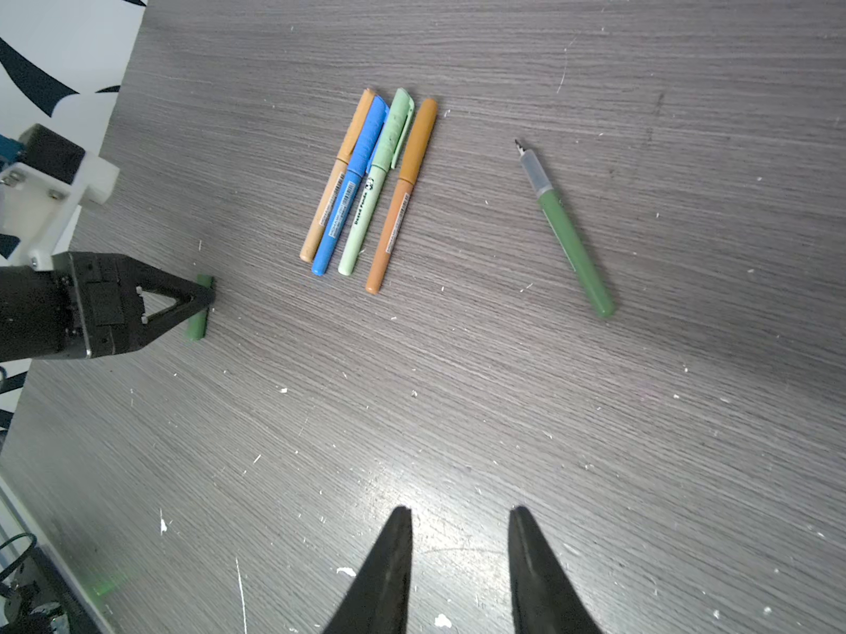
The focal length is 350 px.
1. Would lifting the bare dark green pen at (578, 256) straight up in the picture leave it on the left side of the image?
no
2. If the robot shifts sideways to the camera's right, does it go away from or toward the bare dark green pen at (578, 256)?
toward
